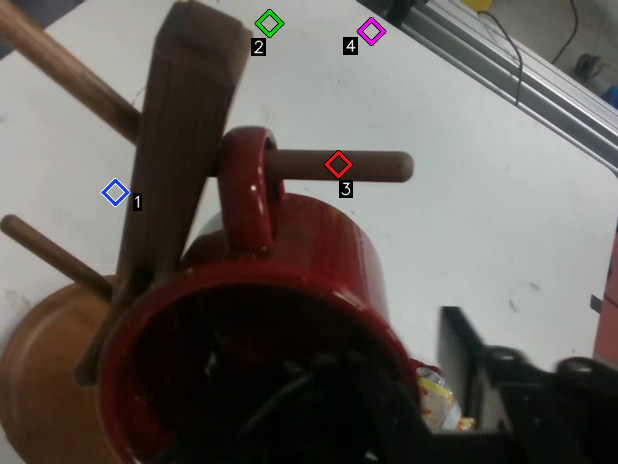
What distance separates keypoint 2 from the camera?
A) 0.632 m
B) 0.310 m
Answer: A
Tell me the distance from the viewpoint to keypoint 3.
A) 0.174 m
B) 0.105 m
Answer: A
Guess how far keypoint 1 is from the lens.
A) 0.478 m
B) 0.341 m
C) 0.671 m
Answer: A
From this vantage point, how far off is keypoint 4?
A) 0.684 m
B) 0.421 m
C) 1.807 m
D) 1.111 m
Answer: A
